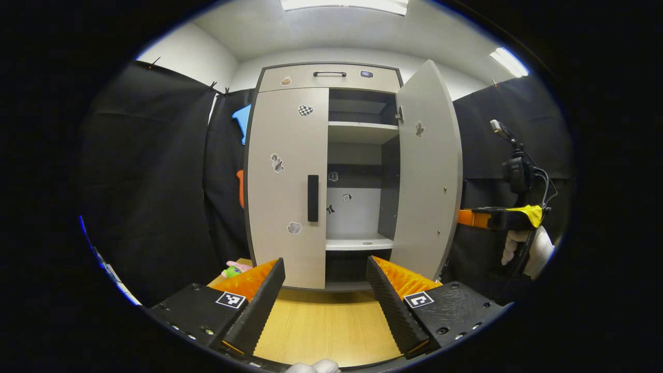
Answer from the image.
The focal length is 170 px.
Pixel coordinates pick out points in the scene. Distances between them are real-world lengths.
Straight-line distance, the point at (431,287) to the point at (404,276): 2.4 centimeters.
The point at (431,287) lies at roughly 7.5 centimeters from the camera.
Seen from the camera, of the point at (217,290) and the point at (260,279) the further one is the point at (260,279).
The real-world distance between the point at (217,290) and the point at (260,279) is approximately 4.1 centimeters.
The distance between the camera and the point at (256,277) comes out to 9.9 centimeters.
The Euclidean distance from the point at (256,277) to the point at (237,279) measures 1.6 centimeters.
The point at (237,279) appears at a camera distance of 8.7 centimeters.
Looking through the camera, the point at (404,276) is about 9.7 centimeters away.
